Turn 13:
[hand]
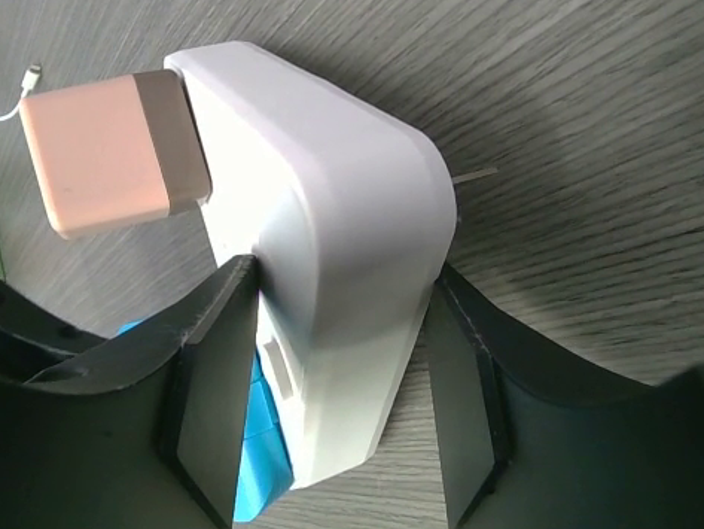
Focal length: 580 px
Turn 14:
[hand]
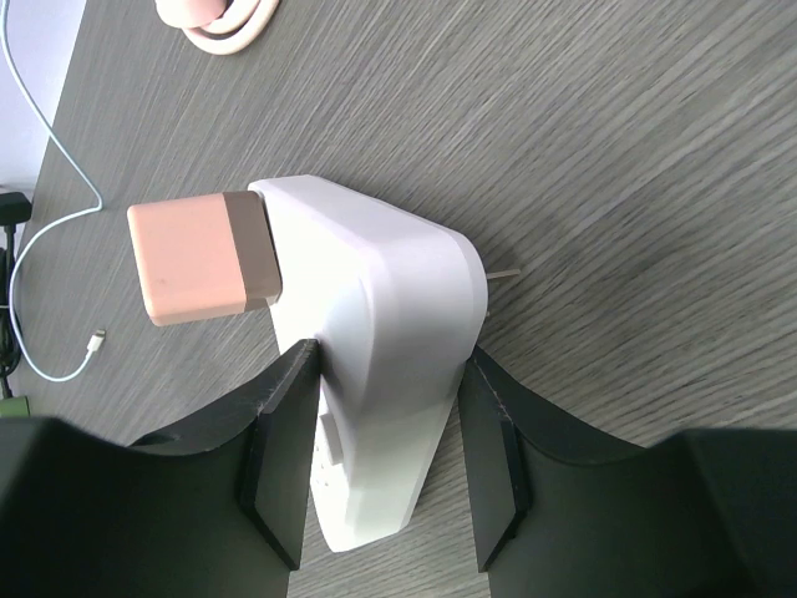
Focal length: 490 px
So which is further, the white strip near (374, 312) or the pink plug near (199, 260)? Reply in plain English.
Of the white strip near (374, 312) and the pink plug near (199, 260), the one farther from the camera is the pink plug.
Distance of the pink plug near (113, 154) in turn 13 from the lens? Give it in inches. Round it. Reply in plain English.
The pink plug near (113, 154) in turn 13 appears at a camera distance of 6 in.
